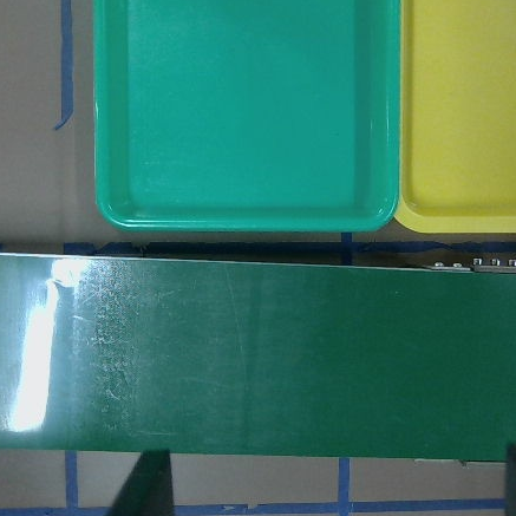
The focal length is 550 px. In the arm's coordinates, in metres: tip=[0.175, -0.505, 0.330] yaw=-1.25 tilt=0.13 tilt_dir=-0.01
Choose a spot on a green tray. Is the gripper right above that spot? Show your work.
Green tray: at (248, 90)
Spot straight below the gripper: (296, 341)
Error right in the picture ≈ -0.036 m
Error up in the picture ≈ 0.210 m
Picture right, in the arm's axes = (cos(yaw), sin(yaw)) = (cos(-1.25), sin(-1.25)) = (0.315, -0.949)
Picture up, in the arm's axes = (-sin(yaw), cos(yaw)) = (0.949, 0.315)
Move = error right * picture right + error up * picture up = -0.036 * (0.315, -0.949) + 0.210 * (0.949, 0.315) = (0.188, 0.100) m
New position = tip + move = (0.175, -0.505) + (0.188, 0.100) = (0.363, -0.405) m
Distance to move = sqrt(0.188^2 + 0.100^2) = 0.213 m
Lined up (within 0.02 m)? 0.213 >= 0.02, so no
